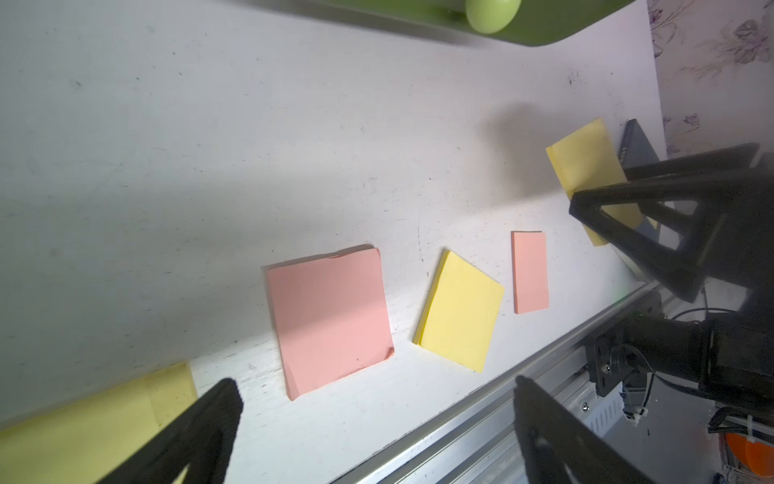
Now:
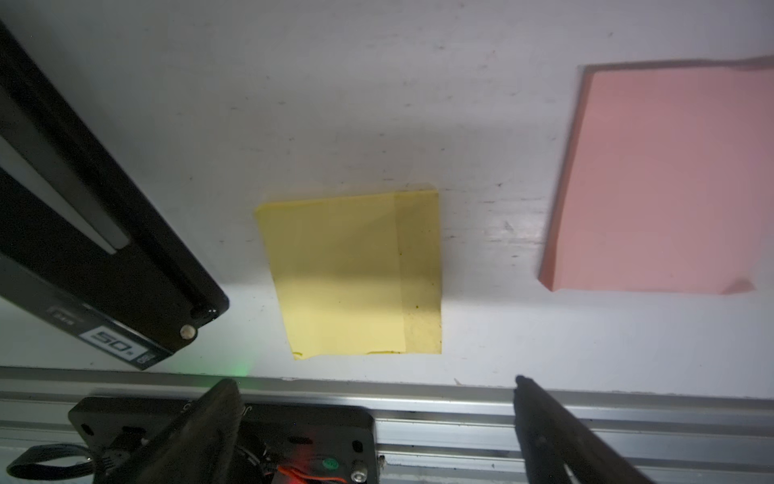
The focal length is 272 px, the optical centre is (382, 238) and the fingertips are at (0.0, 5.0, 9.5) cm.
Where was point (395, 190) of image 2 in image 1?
[147, 373]
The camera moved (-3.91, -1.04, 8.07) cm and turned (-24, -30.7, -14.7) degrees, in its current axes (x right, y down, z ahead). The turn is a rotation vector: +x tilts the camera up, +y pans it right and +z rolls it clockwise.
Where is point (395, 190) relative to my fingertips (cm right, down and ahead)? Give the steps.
In image 1: (147, 373)
Lens distortion: small
Without the rotation = (147, 373) rotated by (24, 30.7, 14.7) degrees = (335, 204)
Parallax in x = 335 - 395 = -60 px
Pixels from centre = 335 - 382 = -47 px
Depth = (focal length * move right - pixels from centre * move ahead) / parallax = (272 * (-3.91) - (-47) * 8.07) / (-60) = (-1063.52 - (-379.29)) / (-60) = -684.23 / (-60) = 11.4 cm
Right of the camera = (x - centre x) * depth / focal length = (395 - 382) * 11.4 / 272 = 0.5 cm
Down from the camera = (y - centre y) * depth / focal length = (190 - 238) * 11.4 / 272 = -2.0 cm
From the fingertips = (right, down, depth) - fingertips = (0.5, -2.0, 11.4) - (0.0, 5.0, 9.5) = (0.5, -7.0, 1.9) cm
Between the fingers? no
